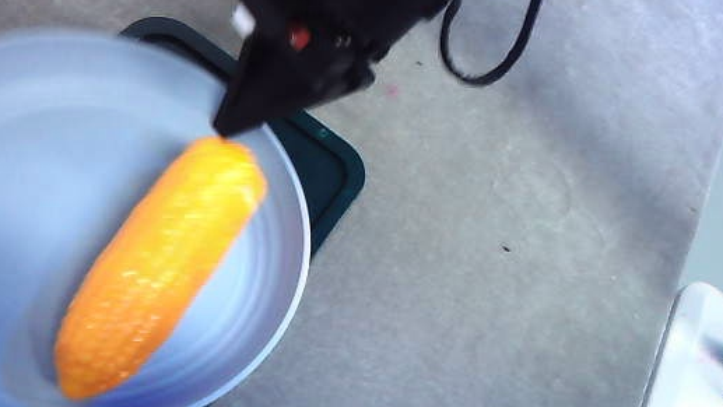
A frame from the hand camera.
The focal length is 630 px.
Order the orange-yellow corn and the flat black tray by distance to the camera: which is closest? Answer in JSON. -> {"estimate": "orange-yellow corn"}
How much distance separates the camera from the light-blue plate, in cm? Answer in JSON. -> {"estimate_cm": 32.4}
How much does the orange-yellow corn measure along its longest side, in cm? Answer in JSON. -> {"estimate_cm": 14.5}
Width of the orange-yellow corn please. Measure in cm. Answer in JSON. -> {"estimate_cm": 4.7}
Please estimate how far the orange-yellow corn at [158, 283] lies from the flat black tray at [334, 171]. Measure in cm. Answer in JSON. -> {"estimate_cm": 15.0}
